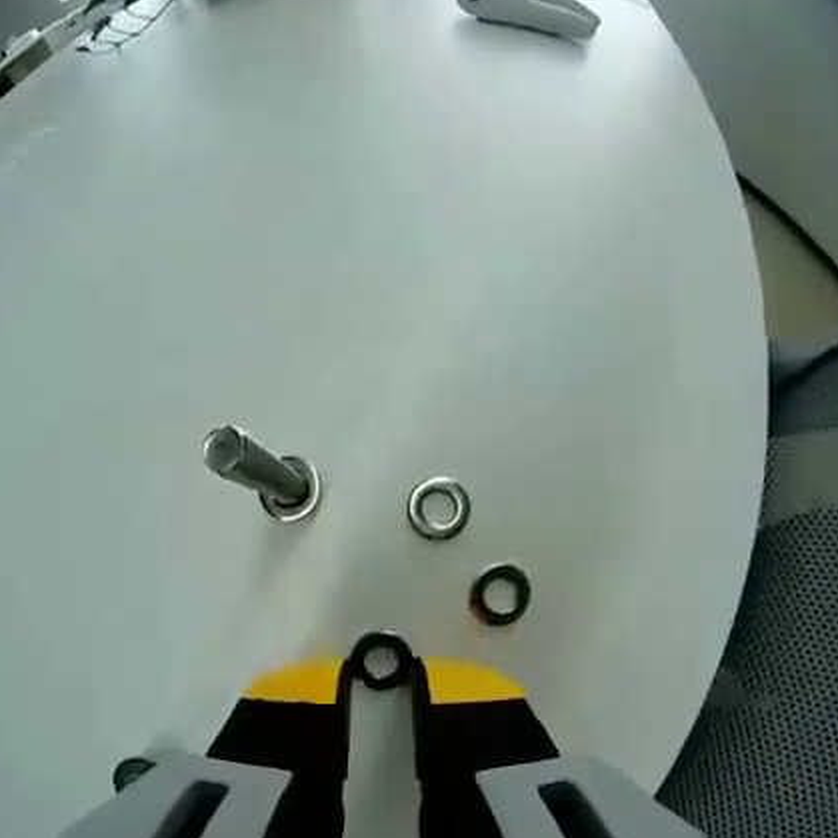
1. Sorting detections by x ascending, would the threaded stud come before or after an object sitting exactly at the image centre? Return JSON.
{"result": "before"}
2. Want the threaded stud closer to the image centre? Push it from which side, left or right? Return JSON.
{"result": "left"}
